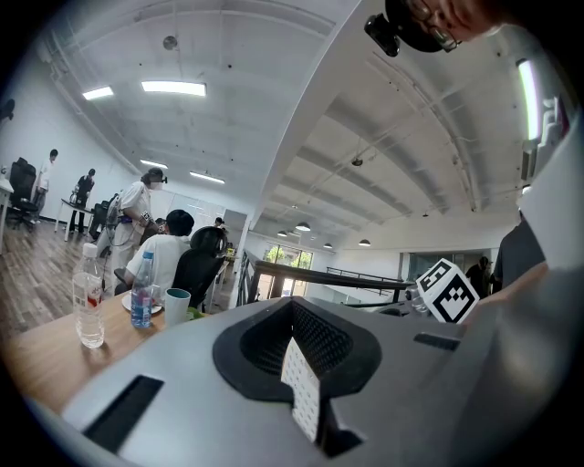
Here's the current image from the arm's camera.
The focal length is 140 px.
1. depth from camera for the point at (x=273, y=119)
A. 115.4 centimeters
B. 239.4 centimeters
B
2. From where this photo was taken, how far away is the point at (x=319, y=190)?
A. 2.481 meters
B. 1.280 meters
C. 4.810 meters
C
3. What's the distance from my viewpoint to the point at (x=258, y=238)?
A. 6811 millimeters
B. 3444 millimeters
A
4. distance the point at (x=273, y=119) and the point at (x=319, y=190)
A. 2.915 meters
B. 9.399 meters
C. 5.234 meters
A
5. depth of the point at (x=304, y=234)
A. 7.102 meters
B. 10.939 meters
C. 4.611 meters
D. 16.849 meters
A
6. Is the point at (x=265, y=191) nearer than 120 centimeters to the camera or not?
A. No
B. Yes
A
